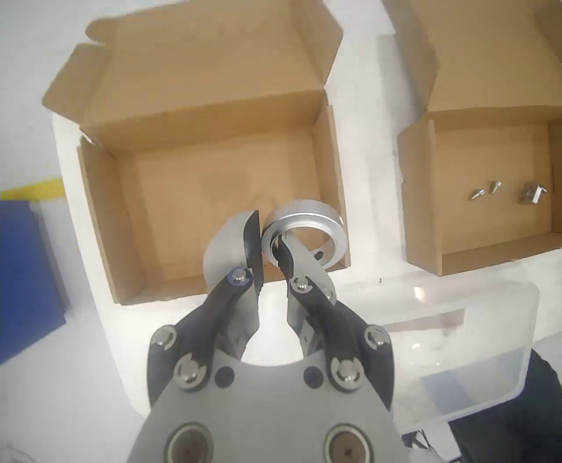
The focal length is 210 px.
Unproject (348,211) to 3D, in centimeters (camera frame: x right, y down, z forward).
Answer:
(12.4, -3.1, 33.6)

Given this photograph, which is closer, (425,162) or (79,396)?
(425,162)

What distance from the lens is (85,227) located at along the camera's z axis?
0.320m

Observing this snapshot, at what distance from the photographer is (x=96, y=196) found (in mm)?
261

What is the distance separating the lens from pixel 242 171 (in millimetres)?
322

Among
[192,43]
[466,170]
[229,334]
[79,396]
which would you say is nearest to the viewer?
[229,334]

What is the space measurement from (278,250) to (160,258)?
27.1cm

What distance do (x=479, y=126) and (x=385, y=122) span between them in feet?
0.497

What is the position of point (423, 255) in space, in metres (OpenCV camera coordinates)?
(0.225, 0.036, 0.305)

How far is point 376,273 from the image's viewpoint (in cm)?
35.1

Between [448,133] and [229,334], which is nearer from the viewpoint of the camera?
[229,334]

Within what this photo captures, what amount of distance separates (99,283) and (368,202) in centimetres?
46.0

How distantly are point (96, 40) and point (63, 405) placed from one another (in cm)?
172.1

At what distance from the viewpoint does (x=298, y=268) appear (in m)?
0.107

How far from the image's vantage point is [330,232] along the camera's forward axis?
123 millimetres

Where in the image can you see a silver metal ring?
(303, 228)

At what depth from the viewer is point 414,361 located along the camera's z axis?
37.3cm

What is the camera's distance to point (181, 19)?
0.317 m
